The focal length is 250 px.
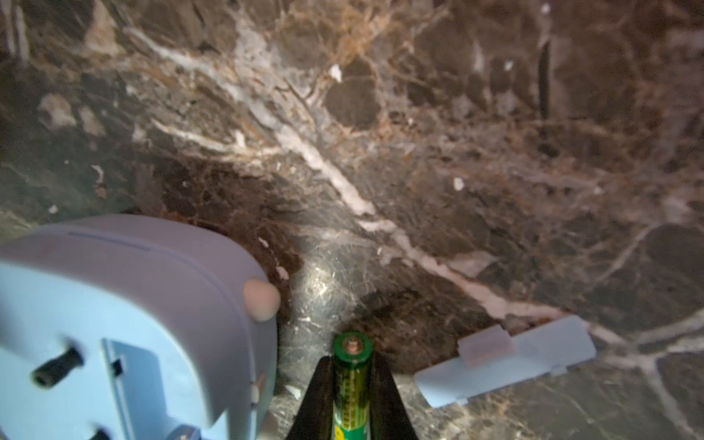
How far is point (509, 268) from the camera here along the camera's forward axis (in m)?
0.077

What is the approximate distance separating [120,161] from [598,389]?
0.611ft

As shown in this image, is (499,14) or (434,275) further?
(434,275)

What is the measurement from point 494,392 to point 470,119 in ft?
0.297

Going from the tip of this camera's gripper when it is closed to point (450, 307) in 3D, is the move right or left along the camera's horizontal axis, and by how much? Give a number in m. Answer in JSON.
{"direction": "right", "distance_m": 0.034}

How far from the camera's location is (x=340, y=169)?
0.078 m

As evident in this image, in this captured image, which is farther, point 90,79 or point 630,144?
point 90,79

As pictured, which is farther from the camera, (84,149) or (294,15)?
(84,149)

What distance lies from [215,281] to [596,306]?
115mm

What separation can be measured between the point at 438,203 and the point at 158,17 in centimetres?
10.1

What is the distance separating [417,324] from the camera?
89mm

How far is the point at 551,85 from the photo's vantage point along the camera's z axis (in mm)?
62

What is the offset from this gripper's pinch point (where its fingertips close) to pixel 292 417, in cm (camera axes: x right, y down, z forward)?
(-2.7, 3.2, 1.9)

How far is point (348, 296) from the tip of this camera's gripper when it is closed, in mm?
27

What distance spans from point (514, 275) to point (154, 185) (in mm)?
130

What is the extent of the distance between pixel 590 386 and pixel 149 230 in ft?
0.510

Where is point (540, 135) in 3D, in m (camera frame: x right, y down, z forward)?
(0.051, -0.023, 0.066)

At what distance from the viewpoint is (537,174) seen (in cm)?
6.9

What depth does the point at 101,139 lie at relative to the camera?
0.299ft

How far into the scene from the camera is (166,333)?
0.058 meters

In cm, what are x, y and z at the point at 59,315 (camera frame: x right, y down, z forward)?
(-7.3, 2.1, 6.2)

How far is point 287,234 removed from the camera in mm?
88

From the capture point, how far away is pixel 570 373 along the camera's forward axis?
8.4cm

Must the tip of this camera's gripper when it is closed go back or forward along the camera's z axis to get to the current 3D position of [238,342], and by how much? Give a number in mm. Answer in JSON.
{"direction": "back", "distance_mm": 23}

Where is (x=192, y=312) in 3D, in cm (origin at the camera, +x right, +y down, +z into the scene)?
(-4.0, 2.1, 6.3)
